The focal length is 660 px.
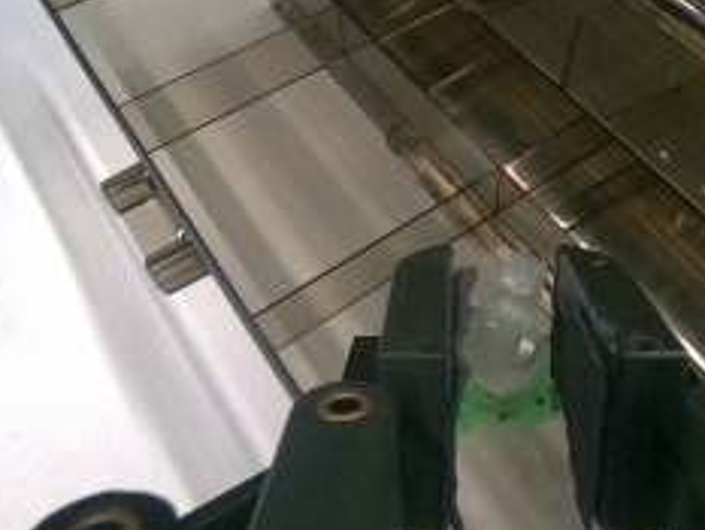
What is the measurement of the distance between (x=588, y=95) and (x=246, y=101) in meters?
0.14

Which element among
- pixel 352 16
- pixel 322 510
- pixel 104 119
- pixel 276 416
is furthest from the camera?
pixel 104 119

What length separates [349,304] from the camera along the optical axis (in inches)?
7.59

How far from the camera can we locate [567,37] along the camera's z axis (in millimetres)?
126

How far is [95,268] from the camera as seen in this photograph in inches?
8.04

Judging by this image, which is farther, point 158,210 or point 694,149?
point 158,210

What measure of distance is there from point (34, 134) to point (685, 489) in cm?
23.1

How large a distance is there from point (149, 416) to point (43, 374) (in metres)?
0.03

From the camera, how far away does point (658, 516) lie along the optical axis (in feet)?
0.23

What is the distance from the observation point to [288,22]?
262mm

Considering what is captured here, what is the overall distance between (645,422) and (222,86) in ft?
0.69

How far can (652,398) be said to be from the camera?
68 millimetres

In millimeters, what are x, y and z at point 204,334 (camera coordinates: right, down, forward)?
(-40, 19, 190)

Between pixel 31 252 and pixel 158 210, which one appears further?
pixel 31 252

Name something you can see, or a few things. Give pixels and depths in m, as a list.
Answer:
- drawer (264, 122): 0.235 m

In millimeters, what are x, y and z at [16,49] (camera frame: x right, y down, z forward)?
(-122, -79, 260)

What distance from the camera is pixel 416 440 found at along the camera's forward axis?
7.3cm

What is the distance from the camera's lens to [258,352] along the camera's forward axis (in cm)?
18.6
